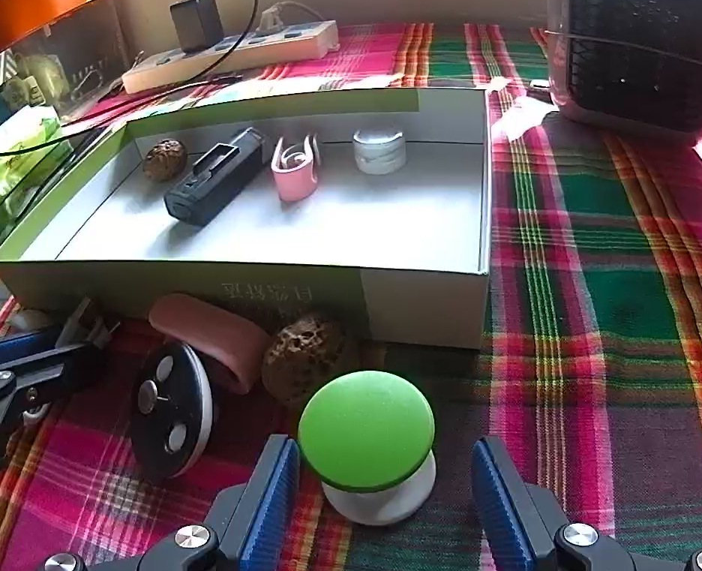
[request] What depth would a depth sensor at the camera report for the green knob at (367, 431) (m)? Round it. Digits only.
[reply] 0.11
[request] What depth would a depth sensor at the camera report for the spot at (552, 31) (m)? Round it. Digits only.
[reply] 0.24
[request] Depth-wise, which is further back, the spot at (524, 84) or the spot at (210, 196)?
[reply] spot at (524, 84)
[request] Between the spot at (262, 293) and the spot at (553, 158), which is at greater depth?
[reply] spot at (553, 158)
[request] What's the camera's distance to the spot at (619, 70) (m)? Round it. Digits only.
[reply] 0.22
